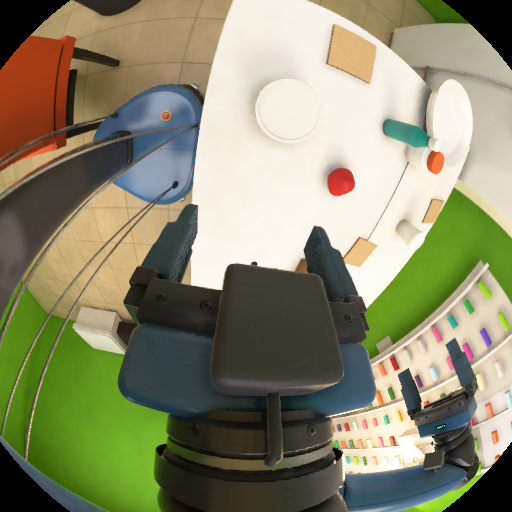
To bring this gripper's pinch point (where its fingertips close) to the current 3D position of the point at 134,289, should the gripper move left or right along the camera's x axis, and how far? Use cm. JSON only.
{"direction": "left", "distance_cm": 5.5}

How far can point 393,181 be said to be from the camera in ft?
1.25

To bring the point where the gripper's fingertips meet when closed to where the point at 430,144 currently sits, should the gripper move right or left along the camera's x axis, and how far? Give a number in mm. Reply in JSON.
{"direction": "right", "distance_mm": 304}

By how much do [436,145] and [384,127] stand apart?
0.13 metres

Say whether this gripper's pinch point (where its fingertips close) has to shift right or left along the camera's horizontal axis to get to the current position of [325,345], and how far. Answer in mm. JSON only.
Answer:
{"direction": "right", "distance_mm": 18}

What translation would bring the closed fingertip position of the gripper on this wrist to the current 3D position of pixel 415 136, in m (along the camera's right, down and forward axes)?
(0.292, -0.194, 0.054)

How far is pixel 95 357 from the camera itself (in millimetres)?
1624

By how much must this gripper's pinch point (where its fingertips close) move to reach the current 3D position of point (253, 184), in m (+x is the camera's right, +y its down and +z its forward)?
(-0.004, -0.116, 0.196)

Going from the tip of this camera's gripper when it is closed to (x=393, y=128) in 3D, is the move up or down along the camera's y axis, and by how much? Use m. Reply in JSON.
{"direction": "up", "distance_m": 0.234}

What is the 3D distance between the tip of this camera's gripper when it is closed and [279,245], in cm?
31.9

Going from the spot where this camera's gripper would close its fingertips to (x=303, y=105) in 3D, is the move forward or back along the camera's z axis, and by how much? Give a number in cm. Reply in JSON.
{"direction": "forward", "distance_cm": 5.6}

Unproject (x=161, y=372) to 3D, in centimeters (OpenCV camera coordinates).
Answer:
(-2.8, 3.5, 4.5)

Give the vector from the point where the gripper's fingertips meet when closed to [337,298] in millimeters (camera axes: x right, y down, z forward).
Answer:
(47, 47, -58)

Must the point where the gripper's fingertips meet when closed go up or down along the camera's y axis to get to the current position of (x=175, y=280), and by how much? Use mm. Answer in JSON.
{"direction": "down", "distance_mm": 38}

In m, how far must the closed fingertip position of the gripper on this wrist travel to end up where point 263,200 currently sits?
0.24

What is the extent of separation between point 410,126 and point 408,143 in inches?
1.42

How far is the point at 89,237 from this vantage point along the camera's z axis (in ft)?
3.60

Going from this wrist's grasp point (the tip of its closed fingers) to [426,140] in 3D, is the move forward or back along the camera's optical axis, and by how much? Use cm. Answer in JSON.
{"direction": "forward", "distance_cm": 3.9}

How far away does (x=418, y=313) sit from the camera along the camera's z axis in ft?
2.99
